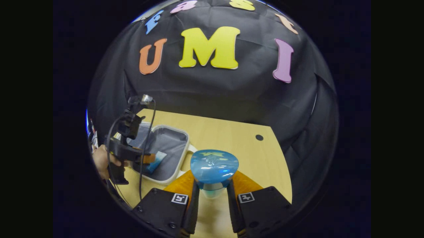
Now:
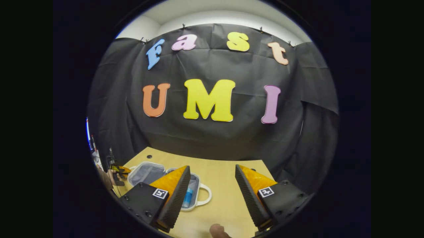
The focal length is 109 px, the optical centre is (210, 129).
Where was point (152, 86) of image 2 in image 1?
[149, 46]
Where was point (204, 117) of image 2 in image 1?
[203, 63]
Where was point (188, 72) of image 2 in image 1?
[186, 25]
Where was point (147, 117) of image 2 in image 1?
[142, 76]
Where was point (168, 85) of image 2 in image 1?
[164, 40]
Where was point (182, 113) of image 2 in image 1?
[178, 62]
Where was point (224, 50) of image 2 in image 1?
[226, 7]
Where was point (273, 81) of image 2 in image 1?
[284, 38]
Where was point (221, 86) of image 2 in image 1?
[223, 31]
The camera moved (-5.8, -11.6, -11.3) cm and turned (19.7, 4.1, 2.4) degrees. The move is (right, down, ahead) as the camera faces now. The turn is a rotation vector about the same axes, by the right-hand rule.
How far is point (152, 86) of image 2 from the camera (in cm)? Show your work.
Match in image 1: (149, 46)
Lens distortion: too large to triangulate
Depth ≈ 76.3 cm
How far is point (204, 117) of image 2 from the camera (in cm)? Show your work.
Match in image 1: (203, 63)
Lens distortion: too large to triangulate
Depth ≈ 77.5 cm
